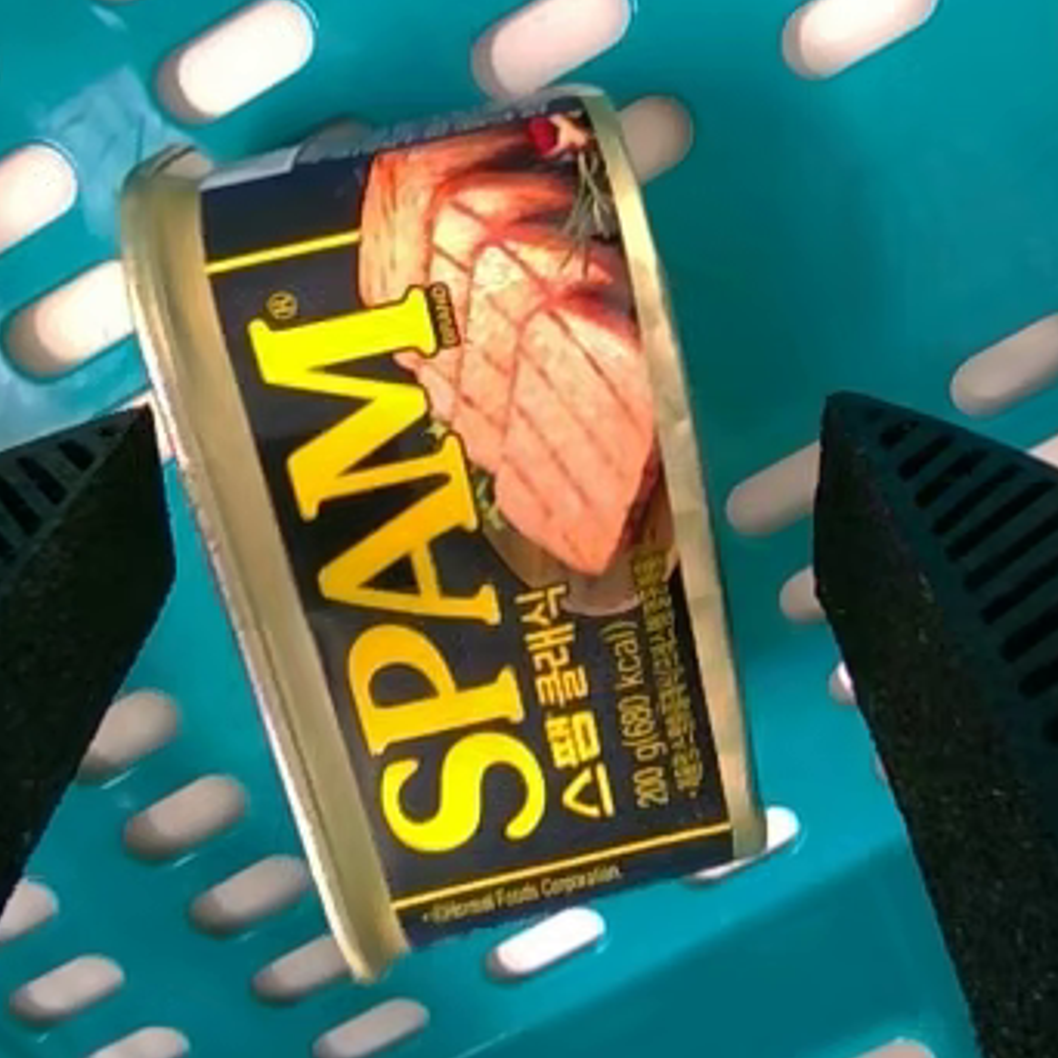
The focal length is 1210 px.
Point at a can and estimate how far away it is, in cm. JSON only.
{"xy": [409, 332], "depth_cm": 11.6}
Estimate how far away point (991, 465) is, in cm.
11.3
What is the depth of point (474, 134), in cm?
12.1
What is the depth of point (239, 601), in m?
0.122
